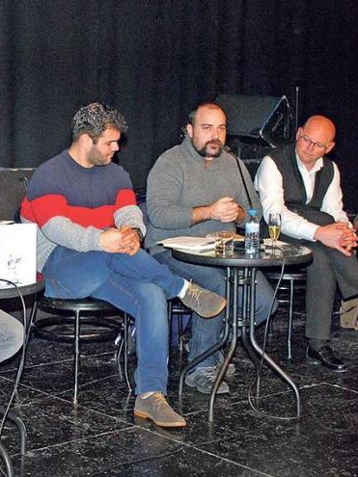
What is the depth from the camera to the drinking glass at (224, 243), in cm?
390.2
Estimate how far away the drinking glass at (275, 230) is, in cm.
406.6
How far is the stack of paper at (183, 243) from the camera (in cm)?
403.9
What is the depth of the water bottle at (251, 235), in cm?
390.8
